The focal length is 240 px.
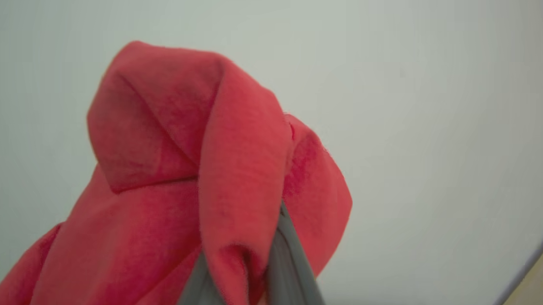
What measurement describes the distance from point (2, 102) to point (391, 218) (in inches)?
28.94

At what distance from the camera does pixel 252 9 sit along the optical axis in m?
0.366

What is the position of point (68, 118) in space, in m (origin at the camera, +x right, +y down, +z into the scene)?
(-0.312, -0.053, 0.340)

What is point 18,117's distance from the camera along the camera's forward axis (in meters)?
0.323

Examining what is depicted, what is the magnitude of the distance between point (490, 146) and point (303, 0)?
20.67 inches

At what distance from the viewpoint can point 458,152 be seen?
525mm

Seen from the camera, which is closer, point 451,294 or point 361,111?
point 361,111

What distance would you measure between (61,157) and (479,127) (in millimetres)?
803

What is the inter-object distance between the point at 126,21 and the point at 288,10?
0.242 metres

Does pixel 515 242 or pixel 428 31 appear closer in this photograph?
pixel 428 31

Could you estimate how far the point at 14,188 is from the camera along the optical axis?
34.3 centimetres

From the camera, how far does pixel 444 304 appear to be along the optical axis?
0.671 metres

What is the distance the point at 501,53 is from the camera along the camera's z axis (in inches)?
19.18

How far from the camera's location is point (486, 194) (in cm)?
57.9

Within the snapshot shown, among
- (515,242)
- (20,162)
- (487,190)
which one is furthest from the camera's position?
(515,242)

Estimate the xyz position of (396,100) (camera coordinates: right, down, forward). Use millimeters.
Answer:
(233, -98, 459)

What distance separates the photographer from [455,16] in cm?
44.4

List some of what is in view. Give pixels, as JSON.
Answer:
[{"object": "red garment", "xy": [190, 163]}]
